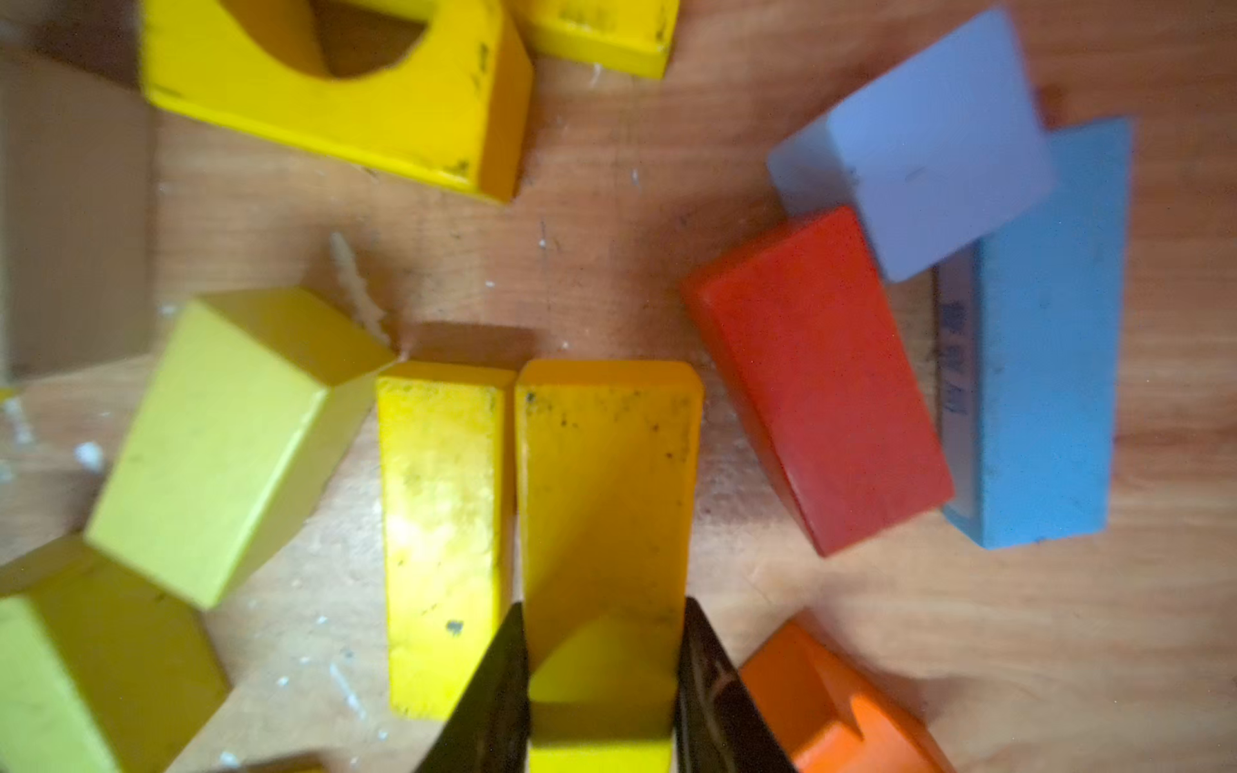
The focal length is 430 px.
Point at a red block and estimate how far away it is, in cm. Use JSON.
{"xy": [788, 307], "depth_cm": 7.8}
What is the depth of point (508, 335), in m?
0.112
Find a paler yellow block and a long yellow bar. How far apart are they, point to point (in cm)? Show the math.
Paler yellow block: pixel (259, 395), depth: about 8.5 cm
Long yellow bar: pixel (607, 420), depth: about 6.9 cm
Gap in the image plane: about 6.9 cm
Depth gap = 8.5 - 6.9 = 1.6 cm
Straight-line distance = sqrt(gap in the image plane^2 + depth gap^2) = sqrt(6.9^2 + 1.6^2) = 7.1 cm
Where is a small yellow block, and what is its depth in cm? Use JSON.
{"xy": [113, 683], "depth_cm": 10.9}
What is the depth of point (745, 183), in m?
0.102
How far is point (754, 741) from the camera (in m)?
0.062
